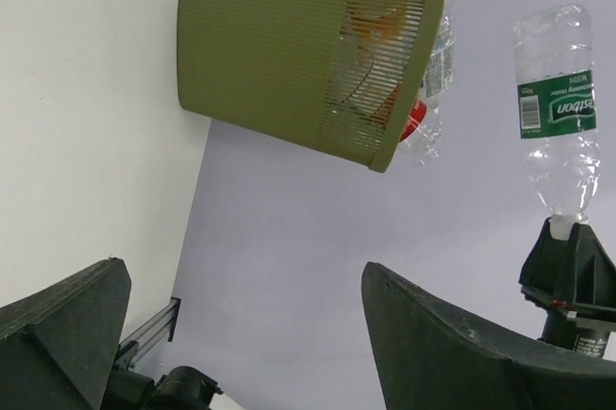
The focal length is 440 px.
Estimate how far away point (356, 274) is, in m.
0.851
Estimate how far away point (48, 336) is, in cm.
9.3
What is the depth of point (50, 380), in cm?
9.5
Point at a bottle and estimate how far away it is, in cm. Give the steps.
Location: (552, 53)
Edges: (550, 9), (565, 239)
Apparent size = √((565 − 550)² + (239 − 9)²) = 230 px
Actual size ≈ 22.7 cm
Depth = focal length × actual size / apparent size = 440 × 22.7 / 230 = 43.4 cm
